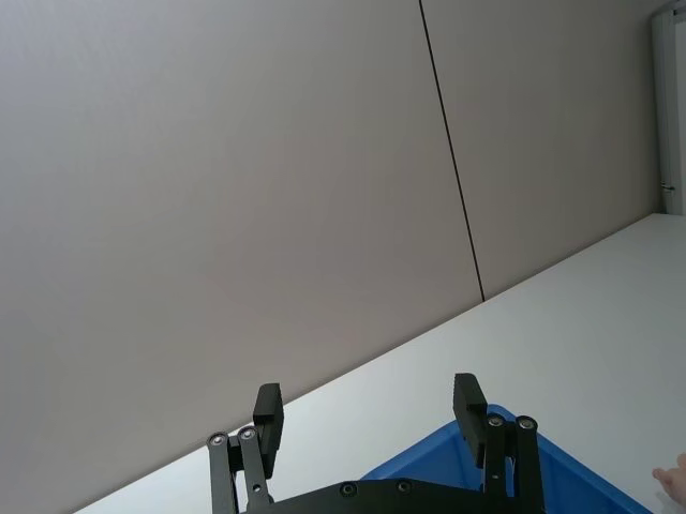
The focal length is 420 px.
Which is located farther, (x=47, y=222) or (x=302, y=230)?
(x=302, y=230)

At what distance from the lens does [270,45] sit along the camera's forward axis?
0.49 meters

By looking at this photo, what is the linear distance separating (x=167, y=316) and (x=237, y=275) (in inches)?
3.67

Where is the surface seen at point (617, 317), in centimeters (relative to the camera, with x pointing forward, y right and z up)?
(55.0, 35.9, -8.8)

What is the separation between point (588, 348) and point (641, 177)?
451 mm

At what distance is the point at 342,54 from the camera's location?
1.730 ft

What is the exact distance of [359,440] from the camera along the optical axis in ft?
1.55

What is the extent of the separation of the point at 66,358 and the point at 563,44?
0.81 metres

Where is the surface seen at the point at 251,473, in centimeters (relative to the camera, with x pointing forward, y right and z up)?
(14.5, -3.2, -7.7)

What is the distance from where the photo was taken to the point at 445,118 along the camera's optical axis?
599 mm

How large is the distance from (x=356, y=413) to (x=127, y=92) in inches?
17.68

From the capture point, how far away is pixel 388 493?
0.389 feet

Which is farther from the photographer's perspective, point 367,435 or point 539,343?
point 539,343

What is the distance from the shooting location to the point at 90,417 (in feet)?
1.58

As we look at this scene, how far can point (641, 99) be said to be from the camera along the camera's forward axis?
74.2 centimetres

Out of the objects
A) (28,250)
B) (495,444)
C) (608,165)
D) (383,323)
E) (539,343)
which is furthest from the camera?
(608,165)

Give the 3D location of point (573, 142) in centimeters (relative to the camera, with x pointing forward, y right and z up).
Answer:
(69.9, 38.2, 18.0)

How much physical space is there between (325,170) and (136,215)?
229mm

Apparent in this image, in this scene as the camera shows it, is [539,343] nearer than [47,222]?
No

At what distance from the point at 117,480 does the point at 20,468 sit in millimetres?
100

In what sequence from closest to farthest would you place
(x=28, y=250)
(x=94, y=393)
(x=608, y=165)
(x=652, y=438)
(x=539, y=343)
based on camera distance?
(x=652, y=438)
(x=28, y=250)
(x=94, y=393)
(x=539, y=343)
(x=608, y=165)

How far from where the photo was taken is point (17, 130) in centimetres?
41.6

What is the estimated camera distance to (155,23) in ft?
1.46
